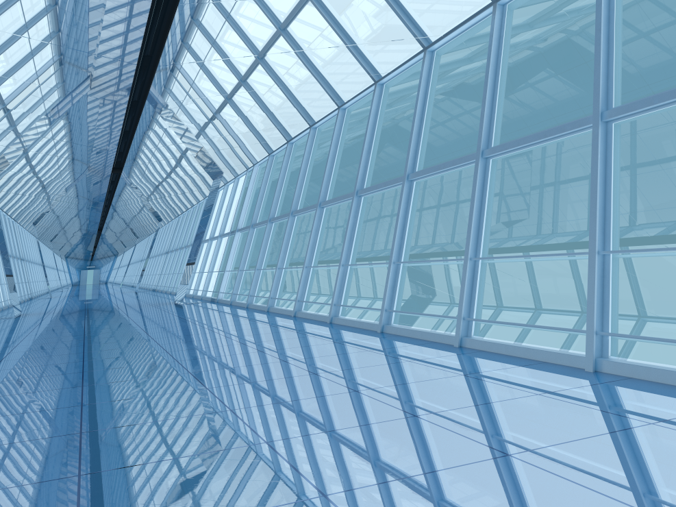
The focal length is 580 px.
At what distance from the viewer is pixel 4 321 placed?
16.8 meters

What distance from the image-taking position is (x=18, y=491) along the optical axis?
335 cm

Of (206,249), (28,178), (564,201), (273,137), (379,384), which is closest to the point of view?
(379,384)

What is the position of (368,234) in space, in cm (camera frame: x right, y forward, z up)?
(173, 3384, 108)

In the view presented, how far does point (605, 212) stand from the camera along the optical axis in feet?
18.3

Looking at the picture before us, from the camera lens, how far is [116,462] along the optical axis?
373 cm

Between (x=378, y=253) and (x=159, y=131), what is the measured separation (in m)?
23.6

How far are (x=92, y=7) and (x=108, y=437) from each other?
4.00 meters

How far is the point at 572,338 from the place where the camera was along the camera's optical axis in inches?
1787

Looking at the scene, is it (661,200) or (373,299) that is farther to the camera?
(661,200)

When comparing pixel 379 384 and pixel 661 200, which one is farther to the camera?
pixel 661 200

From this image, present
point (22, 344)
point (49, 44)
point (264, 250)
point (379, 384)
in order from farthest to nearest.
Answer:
1. point (264, 250)
2. point (22, 344)
3. point (49, 44)
4. point (379, 384)

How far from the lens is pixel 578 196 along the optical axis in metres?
46.7

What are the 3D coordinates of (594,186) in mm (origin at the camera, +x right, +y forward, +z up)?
(2429, 5579, 622)

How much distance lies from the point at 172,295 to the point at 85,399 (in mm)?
23557

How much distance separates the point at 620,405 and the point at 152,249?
36.6 m

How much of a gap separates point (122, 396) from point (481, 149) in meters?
4.83

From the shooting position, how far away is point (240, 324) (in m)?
11.7

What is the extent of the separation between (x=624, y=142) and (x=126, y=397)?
5147 cm

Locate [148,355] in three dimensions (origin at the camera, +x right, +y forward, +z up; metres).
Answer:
(-2.41, 8.10, -1.22)

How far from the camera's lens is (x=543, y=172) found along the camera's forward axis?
45.5m

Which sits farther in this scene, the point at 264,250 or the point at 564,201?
the point at 564,201

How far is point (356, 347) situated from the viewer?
7.68 metres
